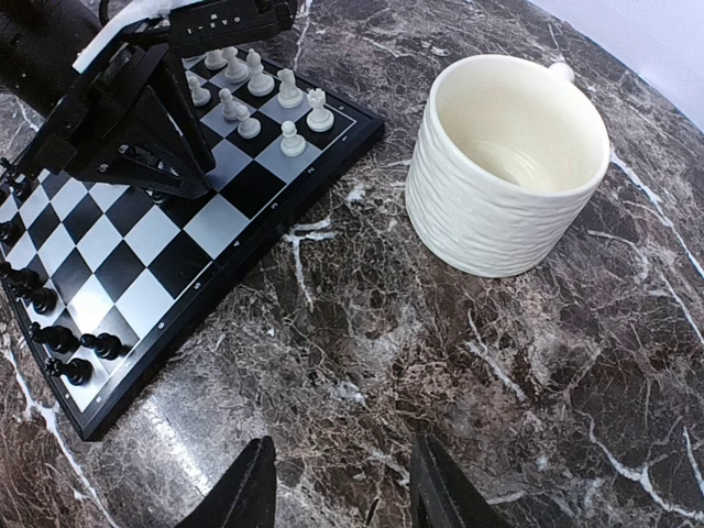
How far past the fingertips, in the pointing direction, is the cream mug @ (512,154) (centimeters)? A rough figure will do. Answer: 15 cm
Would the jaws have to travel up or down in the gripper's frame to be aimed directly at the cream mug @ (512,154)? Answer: Up
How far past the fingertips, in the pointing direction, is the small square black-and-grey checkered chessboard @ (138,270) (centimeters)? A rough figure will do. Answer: 13 cm
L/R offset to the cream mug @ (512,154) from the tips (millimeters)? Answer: Right: 100 mm
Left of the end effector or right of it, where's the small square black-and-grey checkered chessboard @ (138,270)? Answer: Left
